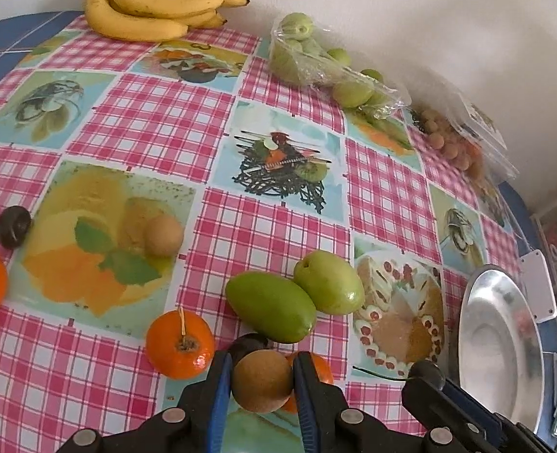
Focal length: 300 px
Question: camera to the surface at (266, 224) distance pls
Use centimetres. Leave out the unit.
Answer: 22.1

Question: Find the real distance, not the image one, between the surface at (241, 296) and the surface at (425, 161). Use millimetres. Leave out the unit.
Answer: 331

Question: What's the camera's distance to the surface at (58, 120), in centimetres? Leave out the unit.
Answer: 20.3

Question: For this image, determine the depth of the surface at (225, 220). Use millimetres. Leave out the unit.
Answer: 211

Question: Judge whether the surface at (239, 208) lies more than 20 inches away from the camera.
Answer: no

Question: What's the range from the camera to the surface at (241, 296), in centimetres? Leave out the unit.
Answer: 16.2

